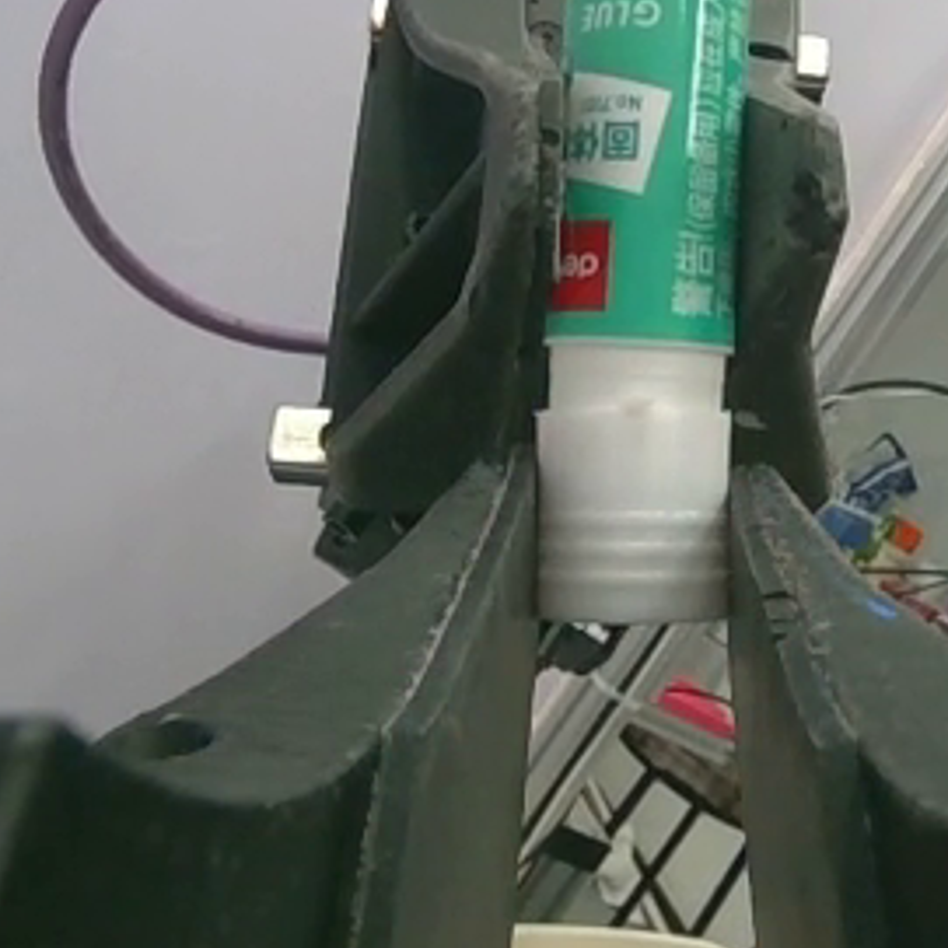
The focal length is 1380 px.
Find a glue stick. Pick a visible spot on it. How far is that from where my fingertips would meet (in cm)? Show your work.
Where the fingertips would meet: pixel (631, 490), depth ≈ 14.9 cm
Glue stick: pixel (638, 432), depth ≈ 13.2 cm
Forward = object depth - fingertip depth = 13.2 - 14.9 = -1.7 cm
Right of the fingertips ≈ 0.1 cm
Down from the fingertips ≈ -0.8 cm
Distance = √(forward² + right² + down²) = √((-1.7)² + 0.1² + (-0.8)²) = 1.9 cm
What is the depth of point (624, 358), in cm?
13.3
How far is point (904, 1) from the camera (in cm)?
80.3
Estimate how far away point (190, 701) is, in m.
0.08
